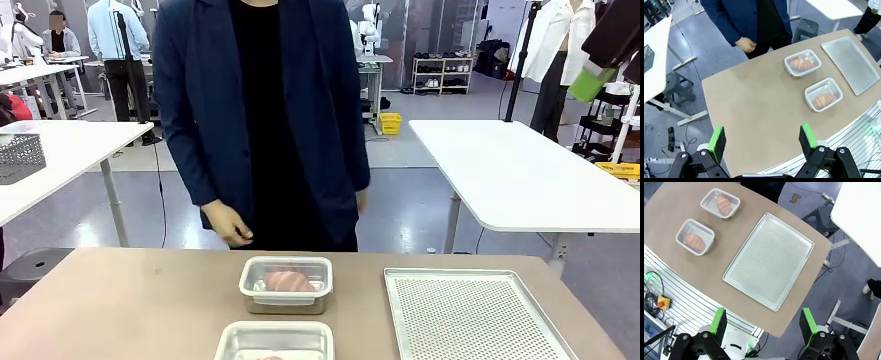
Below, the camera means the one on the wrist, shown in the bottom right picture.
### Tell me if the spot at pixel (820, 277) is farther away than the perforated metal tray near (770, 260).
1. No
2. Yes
2.

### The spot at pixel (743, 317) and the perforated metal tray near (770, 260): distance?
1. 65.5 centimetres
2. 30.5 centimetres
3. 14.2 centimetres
2.

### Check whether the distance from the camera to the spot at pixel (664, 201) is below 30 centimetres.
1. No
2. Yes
1.

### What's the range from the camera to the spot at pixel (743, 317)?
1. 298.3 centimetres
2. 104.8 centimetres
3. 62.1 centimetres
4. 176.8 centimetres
3.

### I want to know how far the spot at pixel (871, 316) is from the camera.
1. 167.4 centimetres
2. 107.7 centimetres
1.

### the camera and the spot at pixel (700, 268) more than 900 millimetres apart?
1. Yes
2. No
2.

